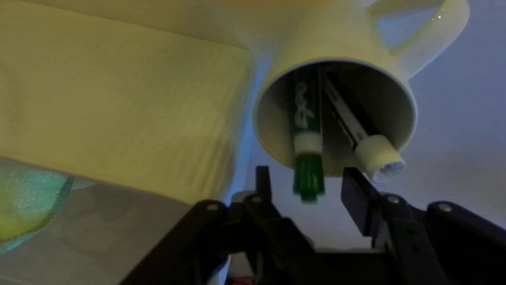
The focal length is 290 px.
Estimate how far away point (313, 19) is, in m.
0.18
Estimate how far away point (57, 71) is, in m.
0.18
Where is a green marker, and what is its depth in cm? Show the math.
Pixel: (308, 141)
Endpoints: (294, 133), (321, 132)
Size in the image = √((321 − 294)² + (133 − 132)²) = 27 px
True size ≈ 1.6 cm
Distance = focal length × true size / size in the image = 290 × 1.6 / 27 = 17.2 cm
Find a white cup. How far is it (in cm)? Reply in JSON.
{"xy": [334, 38], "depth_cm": 14.3}
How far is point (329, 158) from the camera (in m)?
0.18
